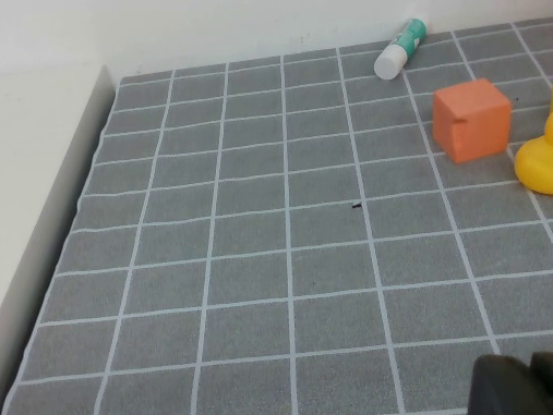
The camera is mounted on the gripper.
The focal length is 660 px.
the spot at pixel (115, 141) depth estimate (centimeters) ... 57
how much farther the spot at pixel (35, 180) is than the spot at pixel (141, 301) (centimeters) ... 11
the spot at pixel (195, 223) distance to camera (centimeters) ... 46
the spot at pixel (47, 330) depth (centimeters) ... 39
